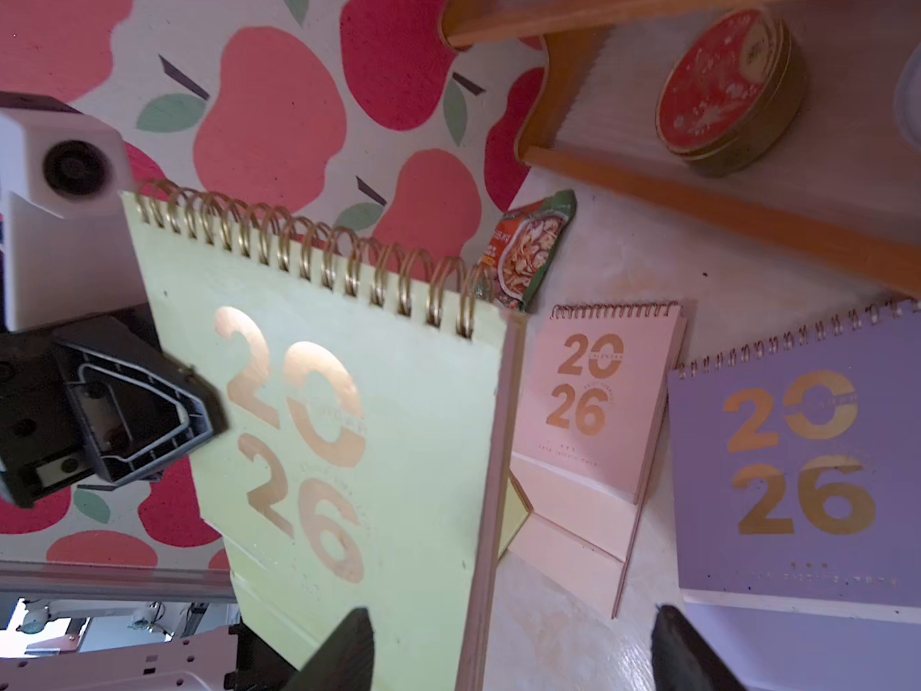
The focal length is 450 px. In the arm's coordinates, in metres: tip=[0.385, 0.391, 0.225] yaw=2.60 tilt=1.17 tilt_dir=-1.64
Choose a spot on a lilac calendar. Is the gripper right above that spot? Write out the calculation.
Lilac calendar: at (843, 510)
Where the gripper would land: (824, 641)
Error right in the picture ≈ 0.024 m
Error up in the picture ≈ 0.054 m
Picture right, in the arm's axes = (cos(yaw), sin(yaw)) = (cos(2.60), sin(2.60)) = (-0.857, 0.516)
Picture up, in the arm's axes = (-sin(yaw), cos(yaw)) = (-0.516, -0.857)
Move = error right × picture right + error up × picture up = 0.024 × (-0.857, 0.516) + 0.054 × (-0.516, -0.857) = (-0.048, -0.034) m
New position = tip + move = (0.385, 0.391) + (-0.048, -0.034) = (0.337, 0.357) m
Length of the move = √((-0.048)² + (-0.034)²) = 0.059 m
Lined up (within 0.02 m)? 0.059 ≥ 0.02, so no
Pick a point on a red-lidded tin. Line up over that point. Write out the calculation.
Red-lidded tin: at (735, 83)
Where the gripper would land: (824, 641)
Error right in the picture ≈ 0.049 m (measured parallel to the ground, though from here the point appears left of the landing spot)
Error up in the picture ≈ 0.311 m
Picture right, in the arm's axes = (cos(yaw), sin(yaw)) = (cos(2.60), sin(2.60)) = (-0.857, 0.516)
Picture up, in the arm's axes = (-sin(yaw), cos(yaw)) = (-0.516, -0.857)
Move = error right × picture right + error up × picture up = 0.049 × (-0.857, 0.516) + 0.311 × (-0.516, -0.857) = (-0.202, -0.241) m
New position = tip + move = (0.385, 0.391) + (-0.202, -0.241) = (0.183, 0.150) m
Length of the move = √((-0.202)² + (-0.241)²) = 0.314 m
Lined up before moving (within 0.02 m)? 0.314 ≥ 0.02, so no
